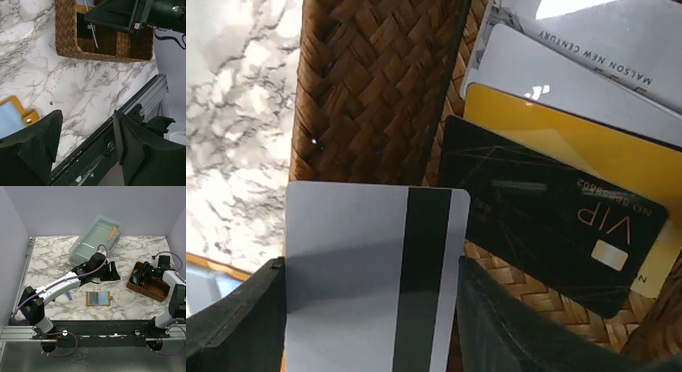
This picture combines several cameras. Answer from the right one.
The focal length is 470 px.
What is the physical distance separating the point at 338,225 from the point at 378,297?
2.7 cm

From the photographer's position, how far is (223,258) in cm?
36.5

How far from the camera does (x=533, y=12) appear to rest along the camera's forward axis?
0.523ft

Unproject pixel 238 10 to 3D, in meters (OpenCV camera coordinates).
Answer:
(-0.110, -0.100, 0.260)

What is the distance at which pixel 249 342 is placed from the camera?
9.4 cm

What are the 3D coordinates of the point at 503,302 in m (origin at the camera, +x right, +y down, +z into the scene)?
(0.015, 0.025, 0.103)

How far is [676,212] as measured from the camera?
148mm

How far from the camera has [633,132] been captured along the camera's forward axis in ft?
0.489

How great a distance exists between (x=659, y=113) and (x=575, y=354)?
0.097 meters

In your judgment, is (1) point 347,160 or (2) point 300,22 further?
(2) point 300,22

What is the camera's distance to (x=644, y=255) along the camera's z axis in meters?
0.160

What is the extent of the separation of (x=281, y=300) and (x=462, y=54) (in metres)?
0.113

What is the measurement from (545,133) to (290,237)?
0.303 ft

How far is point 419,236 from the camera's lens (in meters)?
0.142

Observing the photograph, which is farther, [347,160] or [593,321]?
[593,321]

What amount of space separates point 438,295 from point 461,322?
0.011 m

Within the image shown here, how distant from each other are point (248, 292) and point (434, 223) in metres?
0.058

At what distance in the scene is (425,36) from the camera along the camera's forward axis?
166 millimetres

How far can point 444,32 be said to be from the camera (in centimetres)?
17.5

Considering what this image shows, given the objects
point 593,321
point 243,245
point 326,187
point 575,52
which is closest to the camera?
point 326,187

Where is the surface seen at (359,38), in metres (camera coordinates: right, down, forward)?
(-0.022, -0.043, 0.139)

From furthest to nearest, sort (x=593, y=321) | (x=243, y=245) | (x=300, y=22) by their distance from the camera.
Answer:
(x=243, y=245), (x=300, y=22), (x=593, y=321)

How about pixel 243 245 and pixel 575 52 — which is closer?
pixel 575 52
